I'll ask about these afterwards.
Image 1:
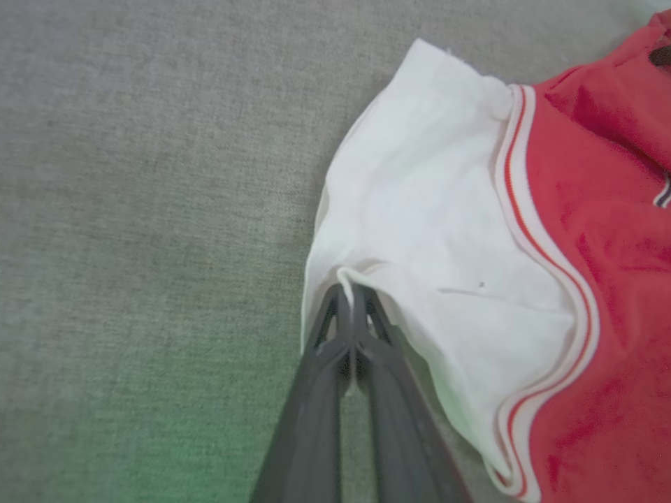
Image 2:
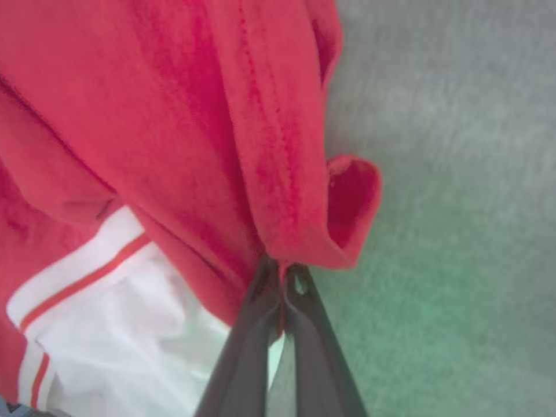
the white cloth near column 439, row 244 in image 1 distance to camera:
5.0 in
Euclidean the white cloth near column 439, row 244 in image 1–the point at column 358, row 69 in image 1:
3.3 in
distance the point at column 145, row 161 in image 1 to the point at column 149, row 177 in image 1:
0.2 in
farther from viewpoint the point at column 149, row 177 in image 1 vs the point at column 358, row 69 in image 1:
the point at column 358, row 69 in image 1
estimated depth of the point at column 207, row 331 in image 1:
4.2 in
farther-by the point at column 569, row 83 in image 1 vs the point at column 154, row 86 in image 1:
1.1 in
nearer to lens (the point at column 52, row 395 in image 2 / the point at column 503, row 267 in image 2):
the point at column 503, row 267 in image 2
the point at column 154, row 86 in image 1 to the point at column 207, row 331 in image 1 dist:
3.5 in
